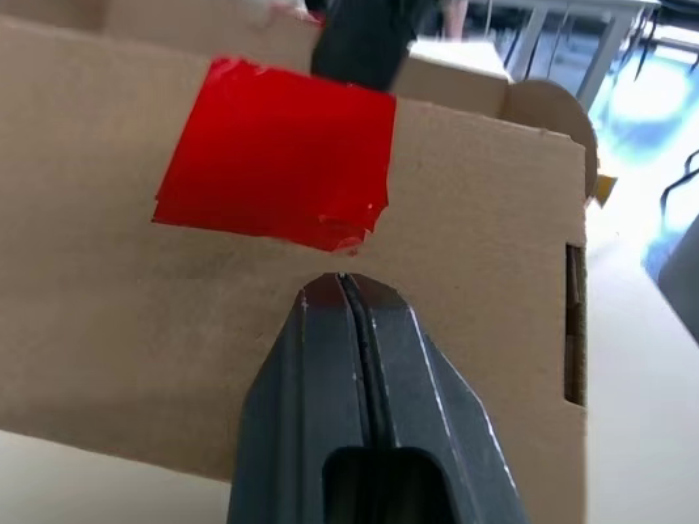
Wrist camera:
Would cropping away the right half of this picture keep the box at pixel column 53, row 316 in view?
yes
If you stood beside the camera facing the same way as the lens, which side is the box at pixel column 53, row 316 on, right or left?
left
